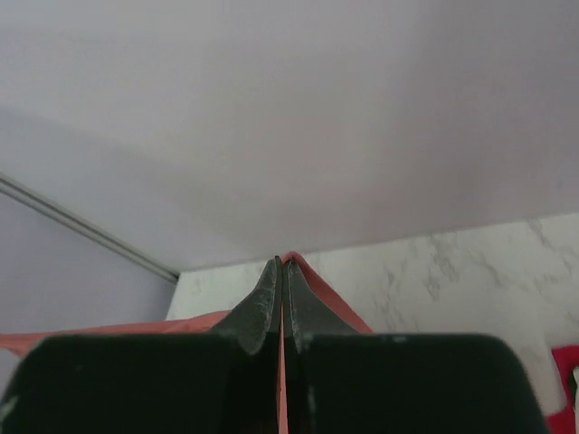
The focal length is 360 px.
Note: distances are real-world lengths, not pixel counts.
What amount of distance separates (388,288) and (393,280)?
0.019 m

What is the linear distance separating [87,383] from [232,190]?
0.658 metres

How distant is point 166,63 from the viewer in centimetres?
45.8

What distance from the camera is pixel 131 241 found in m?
0.964

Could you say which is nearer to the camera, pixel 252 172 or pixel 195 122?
pixel 195 122

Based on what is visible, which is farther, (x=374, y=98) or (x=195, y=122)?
(x=195, y=122)

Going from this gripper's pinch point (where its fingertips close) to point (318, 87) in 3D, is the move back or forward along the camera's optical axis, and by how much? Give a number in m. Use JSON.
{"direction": "forward", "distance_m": 0.304}

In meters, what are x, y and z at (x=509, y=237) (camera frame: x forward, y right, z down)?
(0.614, 0.389, 0.034)

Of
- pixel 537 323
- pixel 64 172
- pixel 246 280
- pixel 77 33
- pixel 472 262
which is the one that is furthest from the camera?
pixel 246 280

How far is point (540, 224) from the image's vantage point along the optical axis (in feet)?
1.959

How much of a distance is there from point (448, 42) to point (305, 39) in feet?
0.509

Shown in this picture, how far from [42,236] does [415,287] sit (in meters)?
0.838

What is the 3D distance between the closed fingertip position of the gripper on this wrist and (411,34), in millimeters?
343

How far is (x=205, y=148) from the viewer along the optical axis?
58.8 cm

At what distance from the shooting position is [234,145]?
0.570m

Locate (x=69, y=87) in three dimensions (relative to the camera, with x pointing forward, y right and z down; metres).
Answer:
(0.520, -0.325, -0.194)

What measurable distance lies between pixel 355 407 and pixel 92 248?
1029mm

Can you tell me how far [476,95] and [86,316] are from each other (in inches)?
37.51

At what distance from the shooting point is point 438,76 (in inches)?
16.22

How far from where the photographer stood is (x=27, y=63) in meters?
0.494

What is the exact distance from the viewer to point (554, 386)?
48.0 centimetres

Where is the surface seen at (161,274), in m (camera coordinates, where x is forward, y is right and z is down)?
(1.069, -0.383, 0.171)

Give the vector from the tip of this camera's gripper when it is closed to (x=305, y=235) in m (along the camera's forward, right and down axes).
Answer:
(0.635, 0.041, 0.018)

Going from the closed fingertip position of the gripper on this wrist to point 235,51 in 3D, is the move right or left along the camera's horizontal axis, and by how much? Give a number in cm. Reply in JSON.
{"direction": "left", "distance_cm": 6.2}

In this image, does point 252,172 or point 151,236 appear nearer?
point 252,172

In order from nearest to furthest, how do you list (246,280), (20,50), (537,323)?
1. (20,50)
2. (537,323)
3. (246,280)

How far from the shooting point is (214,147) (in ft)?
1.917
